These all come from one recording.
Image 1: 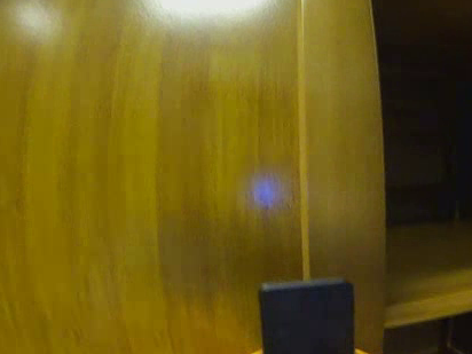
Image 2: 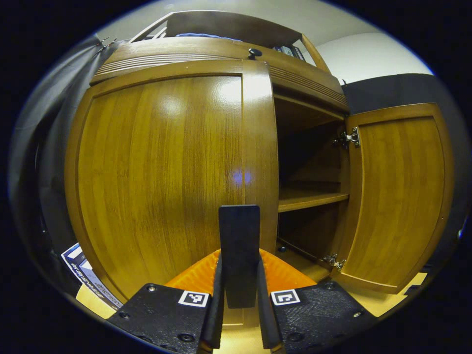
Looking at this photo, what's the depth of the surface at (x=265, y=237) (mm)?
142 mm
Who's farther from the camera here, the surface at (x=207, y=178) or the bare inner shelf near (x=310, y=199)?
the bare inner shelf near (x=310, y=199)
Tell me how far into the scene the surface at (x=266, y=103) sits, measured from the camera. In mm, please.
155 mm
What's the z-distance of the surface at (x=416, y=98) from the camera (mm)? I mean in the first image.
444 mm
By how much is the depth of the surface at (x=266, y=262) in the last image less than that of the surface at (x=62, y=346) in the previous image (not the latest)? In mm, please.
23 mm
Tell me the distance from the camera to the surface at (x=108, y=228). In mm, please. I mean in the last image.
131 mm
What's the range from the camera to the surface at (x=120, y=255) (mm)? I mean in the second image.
130 mm
